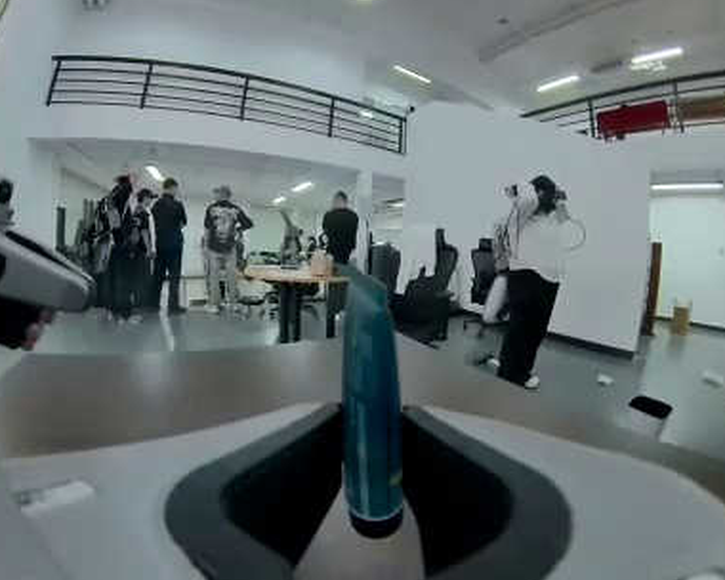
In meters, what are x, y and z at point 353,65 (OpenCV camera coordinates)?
(-0.208, -4.259, 4.563)

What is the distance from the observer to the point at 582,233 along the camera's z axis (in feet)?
8.42

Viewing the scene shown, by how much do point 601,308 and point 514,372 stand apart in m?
1.56

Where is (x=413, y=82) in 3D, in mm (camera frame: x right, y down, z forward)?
(1171, -4914, 5781)

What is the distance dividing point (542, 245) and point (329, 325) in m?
1.73

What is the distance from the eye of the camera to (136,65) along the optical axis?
2.82 metres

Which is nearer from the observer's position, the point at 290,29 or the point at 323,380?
the point at 323,380

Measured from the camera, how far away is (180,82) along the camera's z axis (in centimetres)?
322.5

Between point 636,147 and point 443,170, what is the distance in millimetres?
2844

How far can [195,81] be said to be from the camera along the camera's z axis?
10.808 feet

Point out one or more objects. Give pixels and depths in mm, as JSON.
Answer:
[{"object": "slim teal bottle", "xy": [367, 382], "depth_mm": 96}]

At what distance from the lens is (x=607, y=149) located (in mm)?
2226

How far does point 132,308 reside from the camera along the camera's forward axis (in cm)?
339.2

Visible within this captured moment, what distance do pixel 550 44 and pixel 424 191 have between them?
489.4 cm

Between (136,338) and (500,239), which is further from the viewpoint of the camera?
(136,338)

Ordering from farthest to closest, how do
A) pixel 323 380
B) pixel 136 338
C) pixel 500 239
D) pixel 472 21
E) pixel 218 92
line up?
1. pixel 472 21
2. pixel 218 92
3. pixel 136 338
4. pixel 500 239
5. pixel 323 380

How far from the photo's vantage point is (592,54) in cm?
412.9

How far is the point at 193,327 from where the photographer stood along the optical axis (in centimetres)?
309.5
